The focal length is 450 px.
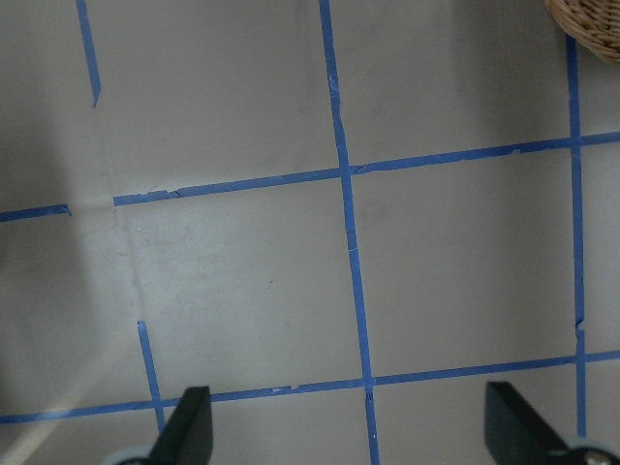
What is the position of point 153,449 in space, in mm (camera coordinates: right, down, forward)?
(-40, 54, 112)

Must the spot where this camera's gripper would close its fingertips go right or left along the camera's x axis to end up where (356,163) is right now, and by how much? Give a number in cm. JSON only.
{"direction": "right", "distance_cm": 3.4}

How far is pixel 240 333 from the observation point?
0.507 meters

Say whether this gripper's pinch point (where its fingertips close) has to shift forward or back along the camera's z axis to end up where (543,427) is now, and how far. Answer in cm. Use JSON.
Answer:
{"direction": "back", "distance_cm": 4.5}

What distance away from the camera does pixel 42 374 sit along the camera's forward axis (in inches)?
20.64

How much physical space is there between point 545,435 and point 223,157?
16.23 inches

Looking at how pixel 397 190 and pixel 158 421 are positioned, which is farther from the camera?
pixel 158 421

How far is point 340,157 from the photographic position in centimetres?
46.9

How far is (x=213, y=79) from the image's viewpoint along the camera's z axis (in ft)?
1.507

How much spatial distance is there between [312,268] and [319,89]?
0.617ft

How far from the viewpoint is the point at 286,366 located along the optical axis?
51.2 centimetres

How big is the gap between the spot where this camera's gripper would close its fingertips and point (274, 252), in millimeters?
335

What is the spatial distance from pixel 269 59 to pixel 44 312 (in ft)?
1.236

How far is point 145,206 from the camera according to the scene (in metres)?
0.485

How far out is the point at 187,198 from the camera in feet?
1.580

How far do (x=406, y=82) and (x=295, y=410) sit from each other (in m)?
0.380

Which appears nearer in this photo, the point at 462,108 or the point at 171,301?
the point at 462,108

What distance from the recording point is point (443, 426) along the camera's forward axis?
52.0 centimetres

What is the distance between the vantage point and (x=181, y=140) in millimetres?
471

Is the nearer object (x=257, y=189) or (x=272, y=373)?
(x=257, y=189)

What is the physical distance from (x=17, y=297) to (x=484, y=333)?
0.526 meters

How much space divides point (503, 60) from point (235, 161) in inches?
11.34

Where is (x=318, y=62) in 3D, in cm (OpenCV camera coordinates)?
(0.6, -17.1, 45.3)

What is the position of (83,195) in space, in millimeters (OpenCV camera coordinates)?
(-246, -40, 485)

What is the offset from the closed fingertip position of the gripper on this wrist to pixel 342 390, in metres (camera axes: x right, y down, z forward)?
(0.023, 0.124, 0.355)
